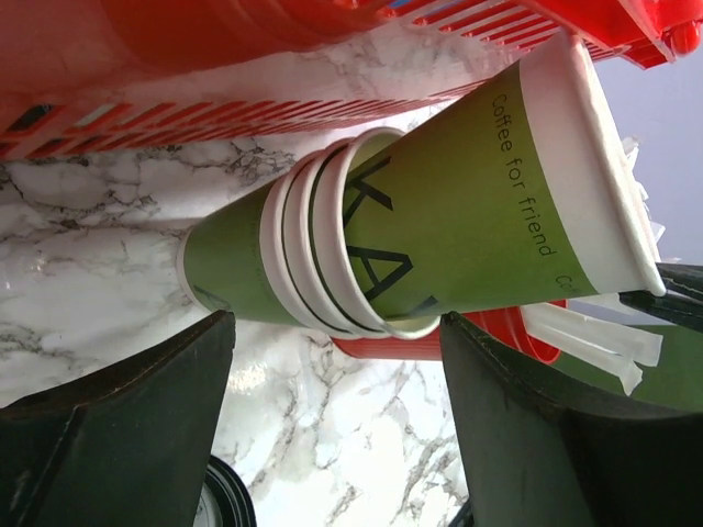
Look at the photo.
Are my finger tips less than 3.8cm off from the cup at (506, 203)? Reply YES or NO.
NO
